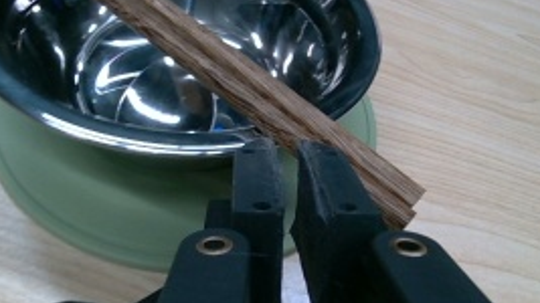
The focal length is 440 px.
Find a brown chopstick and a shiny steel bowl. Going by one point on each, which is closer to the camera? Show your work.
Brown chopstick: at (288, 118), depth ≈ 10.7 cm
Shiny steel bowl: at (53, 51), depth ≈ 16.2 cm
Comparison: 10.7 < 16.2
Closer: brown chopstick
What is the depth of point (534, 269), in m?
0.166
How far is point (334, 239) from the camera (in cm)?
7.5
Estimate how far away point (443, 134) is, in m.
0.204
